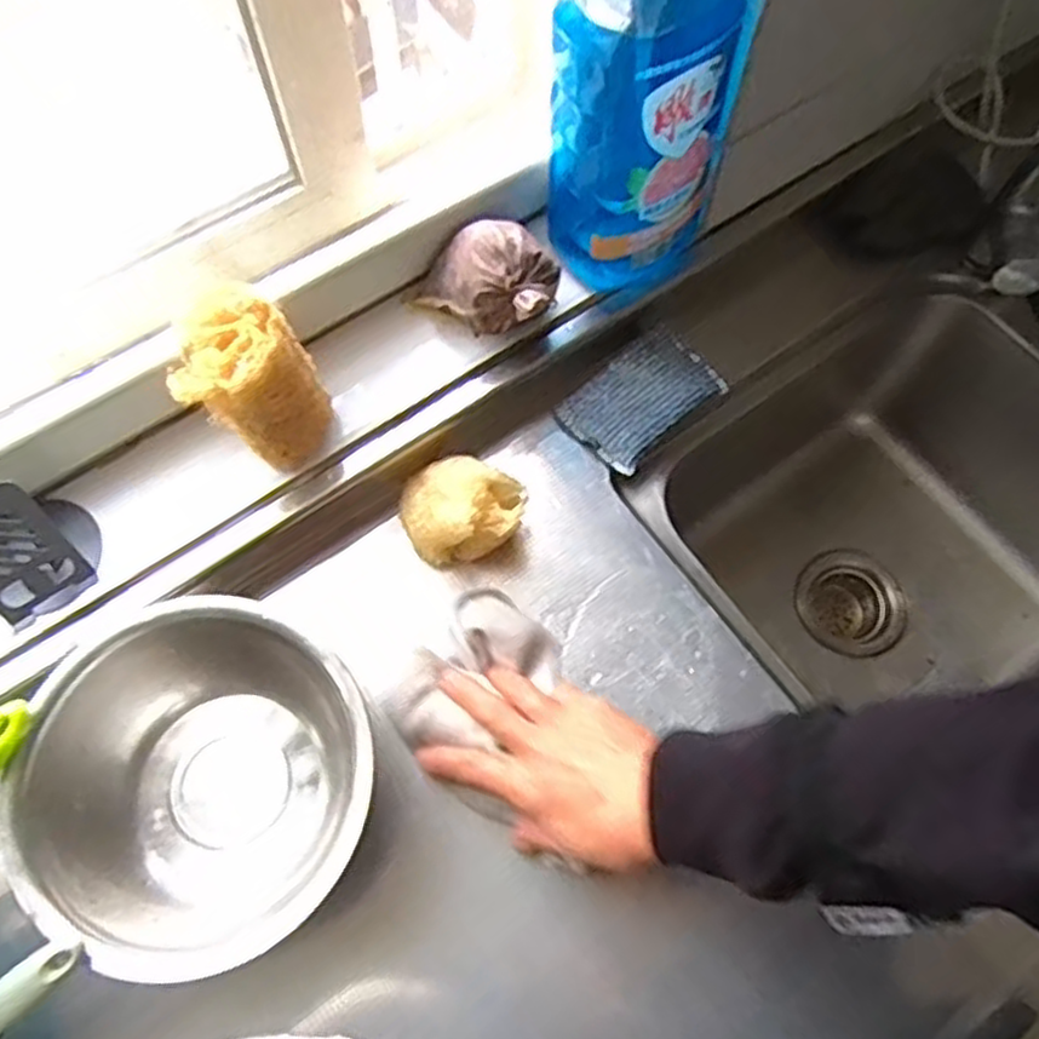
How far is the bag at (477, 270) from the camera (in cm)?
61.2
